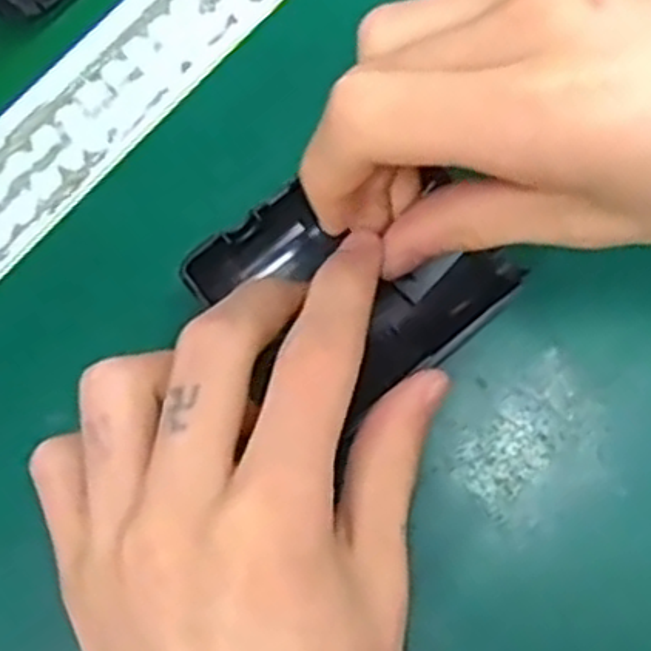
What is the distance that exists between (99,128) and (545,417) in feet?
0.56

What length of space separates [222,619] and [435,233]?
0.364 feet

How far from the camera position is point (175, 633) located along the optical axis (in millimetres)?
212

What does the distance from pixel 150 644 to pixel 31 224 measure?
14.9cm

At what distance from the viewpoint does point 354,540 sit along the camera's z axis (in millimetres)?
239

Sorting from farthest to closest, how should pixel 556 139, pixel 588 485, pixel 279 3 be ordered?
pixel 279 3
pixel 588 485
pixel 556 139

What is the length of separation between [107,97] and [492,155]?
0.536 feet

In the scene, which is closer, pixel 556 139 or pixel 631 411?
pixel 556 139

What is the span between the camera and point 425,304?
285 mm

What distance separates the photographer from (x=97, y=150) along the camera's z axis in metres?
0.32

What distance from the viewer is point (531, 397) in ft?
0.95

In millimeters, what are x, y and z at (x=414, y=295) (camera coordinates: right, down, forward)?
(27, -9, 283)

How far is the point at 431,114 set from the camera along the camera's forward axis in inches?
7.95

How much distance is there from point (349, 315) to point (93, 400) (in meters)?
0.07

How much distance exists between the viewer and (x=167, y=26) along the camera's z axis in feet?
1.06

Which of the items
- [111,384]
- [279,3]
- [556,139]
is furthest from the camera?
[279,3]

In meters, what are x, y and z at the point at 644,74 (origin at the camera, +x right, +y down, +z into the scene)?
(0.069, -0.054, 0.201)

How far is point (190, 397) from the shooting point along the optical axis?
226 mm

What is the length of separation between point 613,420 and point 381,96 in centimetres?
13.8

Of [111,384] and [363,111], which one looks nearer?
[363,111]

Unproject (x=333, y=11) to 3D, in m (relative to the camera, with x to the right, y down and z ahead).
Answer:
(0.003, -0.109, 0.326)

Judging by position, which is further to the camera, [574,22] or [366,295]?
[366,295]

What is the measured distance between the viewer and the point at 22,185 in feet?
1.02
